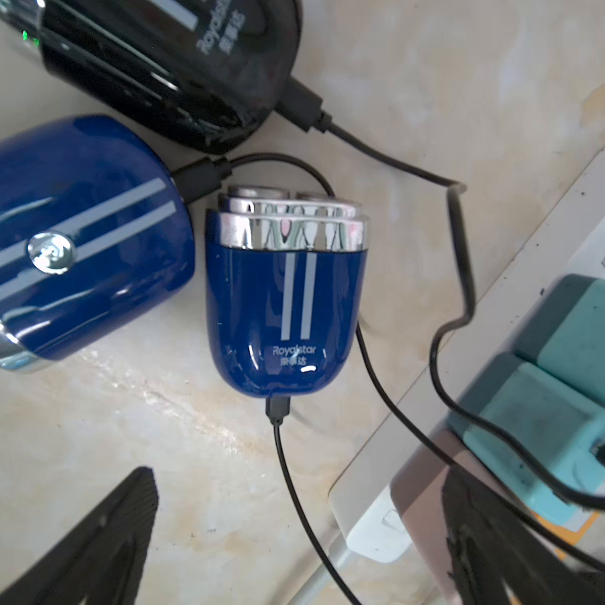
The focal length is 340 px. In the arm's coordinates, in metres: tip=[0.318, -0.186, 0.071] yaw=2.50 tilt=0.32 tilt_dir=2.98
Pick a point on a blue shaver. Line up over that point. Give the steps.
Blue shaver: at (284, 314)
Going straight down, the gripper lands at: (272, 402)
Error right in the picture ~ 0.002 m
Error up in the picture ~ 0.039 m
Picture right, in the arm's axes = (cos(yaw), sin(yaw)) = (cos(2.50), sin(2.50)) = (-0.801, 0.598)
Picture up, in the arm's axes = (-sin(yaw), cos(yaw)) = (-0.598, -0.801)
Move = error right * picture right + error up * picture up = 0.002 * (-0.801, 0.598) + 0.039 * (-0.598, -0.801) = (-0.025, -0.030) m
New position = tip + move = (0.318, -0.186) + (-0.025, -0.030) = (0.293, -0.216) m
Length of the move = sqrt((-0.025)**2 + (-0.030)**2) = 0.039 m
Lined up already (within 0.02 m)? 0.039 >= 0.02, so no
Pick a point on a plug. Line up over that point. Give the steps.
Plug: at (277, 409)
Going straight down, the gripper lands at: (272, 402)
Error right in the picture ~ 0.002 m
Error up in the picture ~ -0.005 m
Picture right, in the arm's axes = (cos(yaw), sin(yaw)) = (cos(2.50), sin(2.50)) = (-0.801, 0.598)
Picture up, in the arm's axes = (-sin(yaw), cos(yaw)) = (-0.598, -0.801)
Move = error right * picture right + error up * picture up = 0.002 * (-0.801, 0.598) + (-0.005) * (-0.598, -0.801) = (0.001, 0.005) m
New position = tip + move = (0.318, -0.186) + (0.001, 0.005) = (0.319, -0.181) m
Length of the move = sqrt(0.001**2 + 0.005**2) = 0.005 m
Lined up already (within 0.02 m)? 0.005 < 0.02, so yes
